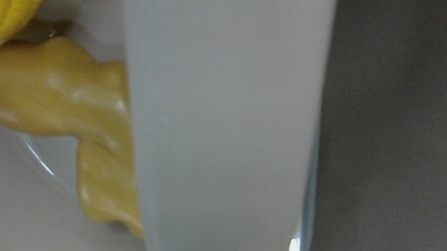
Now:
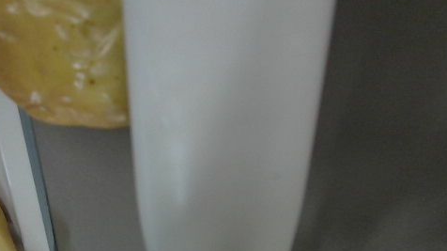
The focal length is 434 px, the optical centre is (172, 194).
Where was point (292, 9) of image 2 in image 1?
out of view
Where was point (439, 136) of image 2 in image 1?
out of view
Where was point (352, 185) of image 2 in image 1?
out of view
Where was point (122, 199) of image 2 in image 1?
out of view
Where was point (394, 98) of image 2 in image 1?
out of view
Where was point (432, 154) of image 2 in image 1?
out of view
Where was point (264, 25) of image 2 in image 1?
out of view
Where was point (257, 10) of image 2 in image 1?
out of view
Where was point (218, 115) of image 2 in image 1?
out of view
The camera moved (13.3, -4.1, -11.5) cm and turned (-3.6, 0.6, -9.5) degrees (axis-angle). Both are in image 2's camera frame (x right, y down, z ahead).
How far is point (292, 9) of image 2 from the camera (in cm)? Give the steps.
Match in image 1: out of view, so can't triangulate
Depth by eye ≈ 9.6 cm
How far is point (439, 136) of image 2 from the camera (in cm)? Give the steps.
Match in image 1: out of view, so can't triangulate
Depth by eye ≈ 12.1 cm
